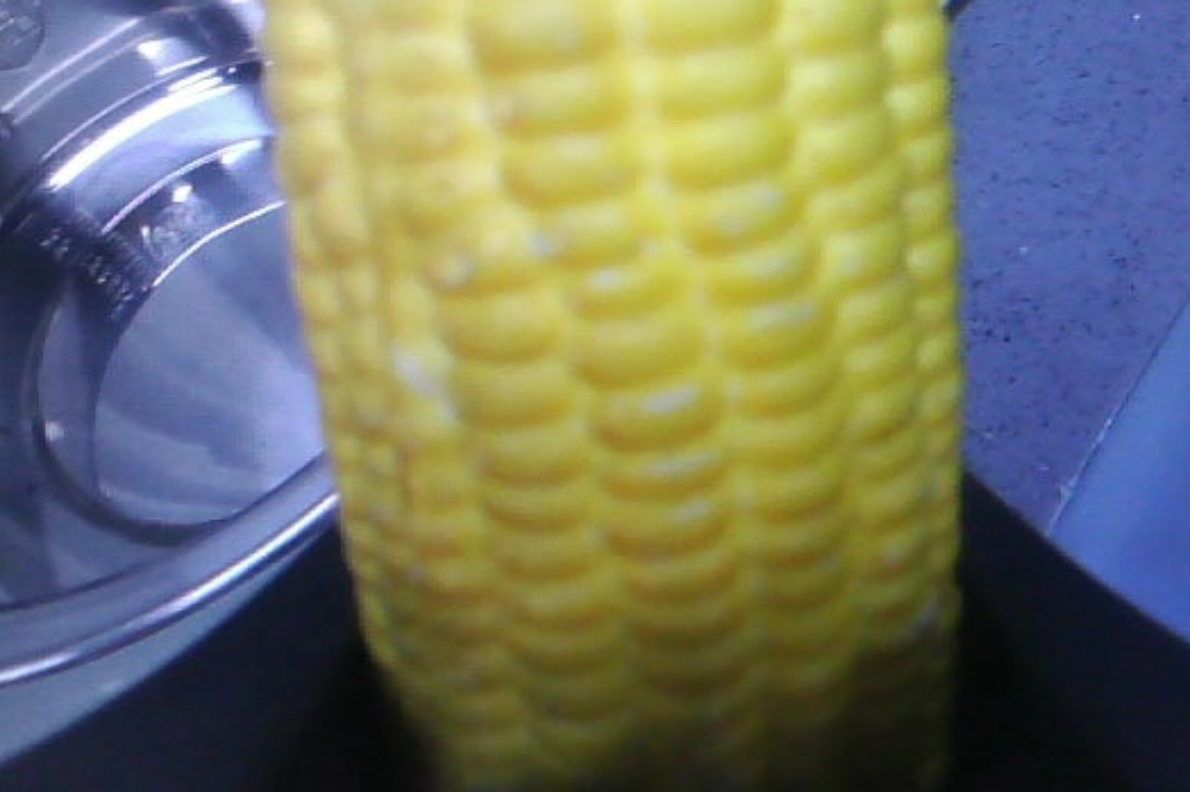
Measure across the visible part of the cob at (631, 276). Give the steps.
Real span ~ 4.6 cm
Edge pixels: (298, 290), (954, 263)
Span in the image = sqrt((954 - 298)**2 + (290 - 263)**2) = 657 px
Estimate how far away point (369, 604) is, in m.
0.082
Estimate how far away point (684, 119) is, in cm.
6.9
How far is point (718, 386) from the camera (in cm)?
7.3
